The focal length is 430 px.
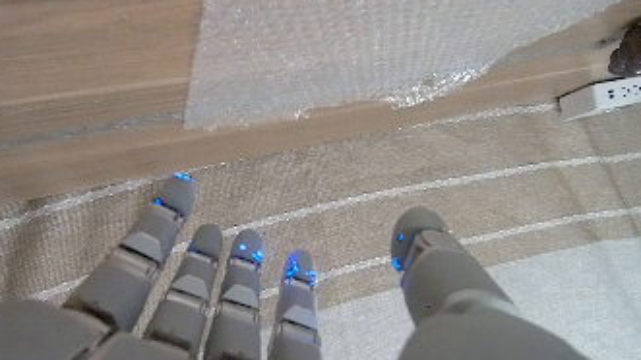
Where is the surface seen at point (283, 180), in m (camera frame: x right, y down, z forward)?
(-0.066, 0.005, 0.736)

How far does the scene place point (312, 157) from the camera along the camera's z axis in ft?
2.493

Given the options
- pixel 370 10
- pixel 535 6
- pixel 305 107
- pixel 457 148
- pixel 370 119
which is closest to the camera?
pixel 370 10

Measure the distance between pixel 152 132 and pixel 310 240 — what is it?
35.9cm

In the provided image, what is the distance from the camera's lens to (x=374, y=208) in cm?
79.1

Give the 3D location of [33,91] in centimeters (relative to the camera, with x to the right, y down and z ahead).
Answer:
(-20.1, -5.6, 29.4)

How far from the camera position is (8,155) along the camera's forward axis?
39.3cm

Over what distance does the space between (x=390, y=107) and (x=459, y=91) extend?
0.106 m

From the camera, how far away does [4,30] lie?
0.736 feet

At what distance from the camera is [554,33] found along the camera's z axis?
20.58 inches

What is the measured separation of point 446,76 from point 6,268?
63.1 centimetres

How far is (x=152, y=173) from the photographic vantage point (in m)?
0.625

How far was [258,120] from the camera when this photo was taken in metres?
0.502

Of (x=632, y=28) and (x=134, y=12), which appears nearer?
(x=134, y=12)

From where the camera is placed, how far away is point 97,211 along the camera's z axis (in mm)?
618

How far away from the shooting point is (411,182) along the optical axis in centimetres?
82.4

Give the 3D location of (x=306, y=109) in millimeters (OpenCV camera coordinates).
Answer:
(-19, -72, 521)

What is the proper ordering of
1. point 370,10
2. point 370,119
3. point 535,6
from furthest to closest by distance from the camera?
point 370,119 > point 535,6 > point 370,10

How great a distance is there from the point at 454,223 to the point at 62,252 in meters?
0.681

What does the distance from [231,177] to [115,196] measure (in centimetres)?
18.3

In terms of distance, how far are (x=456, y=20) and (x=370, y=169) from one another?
41.7 cm

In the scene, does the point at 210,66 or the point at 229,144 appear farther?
the point at 229,144

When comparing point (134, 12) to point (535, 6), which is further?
point (535, 6)
